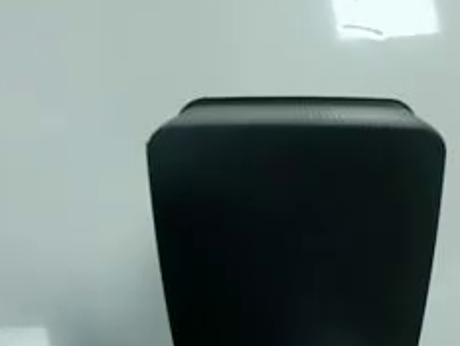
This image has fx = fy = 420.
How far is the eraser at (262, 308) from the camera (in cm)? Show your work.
Physical size ≈ 5.1 cm
Opposite edges: (166, 308), (425, 308)
Size in the image = 425 - 166 = 259 px
Depth = focal length * physical size / size in the image = 420 * 5.1 / 259 = 8.3 cm
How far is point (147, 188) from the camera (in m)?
0.18
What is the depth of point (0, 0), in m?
0.16
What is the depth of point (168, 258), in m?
0.07
